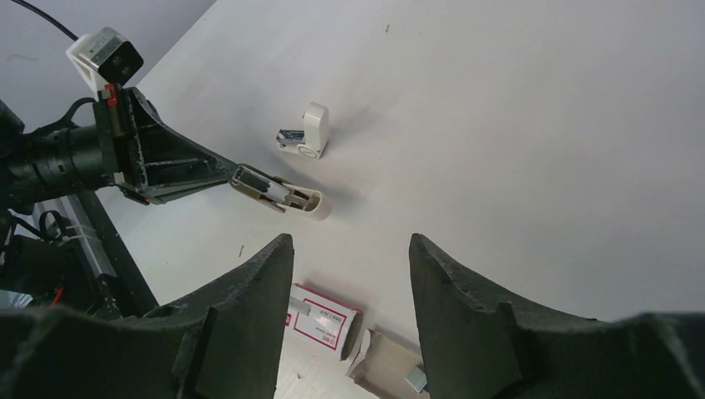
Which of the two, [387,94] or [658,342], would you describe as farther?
[387,94]

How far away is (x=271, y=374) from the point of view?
106 mm

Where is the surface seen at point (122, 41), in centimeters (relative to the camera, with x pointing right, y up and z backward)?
(-21.4, 14.5, -32.4)

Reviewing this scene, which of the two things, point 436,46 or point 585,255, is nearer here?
point 585,255

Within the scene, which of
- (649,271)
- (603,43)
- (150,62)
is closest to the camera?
(649,271)

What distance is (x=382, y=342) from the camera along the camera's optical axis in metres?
0.262

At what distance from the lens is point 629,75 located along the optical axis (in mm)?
279

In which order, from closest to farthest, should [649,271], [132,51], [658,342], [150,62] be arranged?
1. [658,342]
2. [649,271]
3. [132,51]
4. [150,62]

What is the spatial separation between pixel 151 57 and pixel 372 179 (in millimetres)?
573

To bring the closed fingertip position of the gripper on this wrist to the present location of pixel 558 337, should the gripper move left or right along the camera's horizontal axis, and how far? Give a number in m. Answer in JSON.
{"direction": "right", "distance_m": 0.026}

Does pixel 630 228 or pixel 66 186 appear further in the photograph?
pixel 66 186

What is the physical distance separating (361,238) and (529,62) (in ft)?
0.722

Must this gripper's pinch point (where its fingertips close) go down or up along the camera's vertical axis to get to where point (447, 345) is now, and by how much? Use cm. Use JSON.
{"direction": "down", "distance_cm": 2.0}

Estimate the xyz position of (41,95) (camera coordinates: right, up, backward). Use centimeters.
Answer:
(-52.2, 17.4, -58.7)

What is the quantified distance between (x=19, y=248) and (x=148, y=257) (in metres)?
0.139

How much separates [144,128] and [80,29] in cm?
42.8

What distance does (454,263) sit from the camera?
0.108 m

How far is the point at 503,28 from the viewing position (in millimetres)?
351

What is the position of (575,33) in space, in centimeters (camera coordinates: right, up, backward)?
(19.6, 14.8, -31.6)

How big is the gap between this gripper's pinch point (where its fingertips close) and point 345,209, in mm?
183

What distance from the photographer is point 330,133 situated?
382 mm

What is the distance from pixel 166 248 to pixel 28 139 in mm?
163

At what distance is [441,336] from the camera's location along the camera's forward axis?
3.73 inches

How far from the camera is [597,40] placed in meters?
0.304

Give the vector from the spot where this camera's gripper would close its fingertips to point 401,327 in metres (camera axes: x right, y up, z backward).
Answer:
(0.036, -0.077, -0.115)

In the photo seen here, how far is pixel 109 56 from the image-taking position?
317 millimetres
